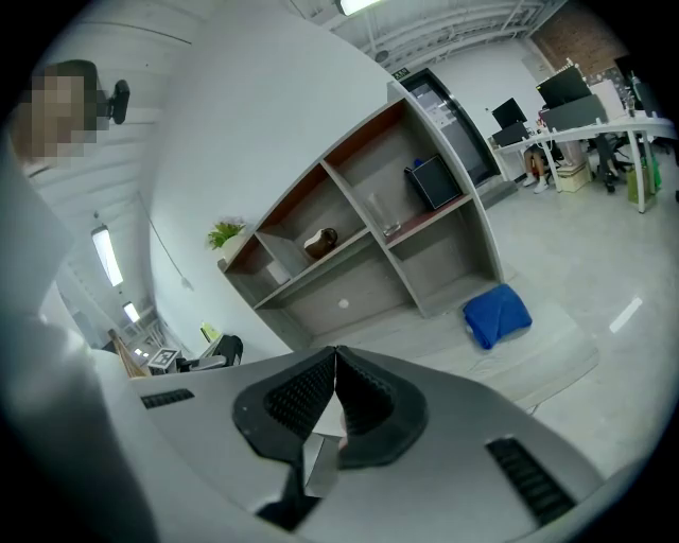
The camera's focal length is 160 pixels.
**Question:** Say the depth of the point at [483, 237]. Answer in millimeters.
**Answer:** 345

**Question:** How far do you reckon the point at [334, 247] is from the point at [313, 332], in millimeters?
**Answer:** 537

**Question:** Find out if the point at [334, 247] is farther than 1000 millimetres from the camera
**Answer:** nope

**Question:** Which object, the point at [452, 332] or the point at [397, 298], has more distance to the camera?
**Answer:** point at [397, 298]

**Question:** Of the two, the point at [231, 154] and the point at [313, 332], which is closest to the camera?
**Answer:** point at [231, 154]

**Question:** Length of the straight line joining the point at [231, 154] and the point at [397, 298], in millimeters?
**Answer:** 952

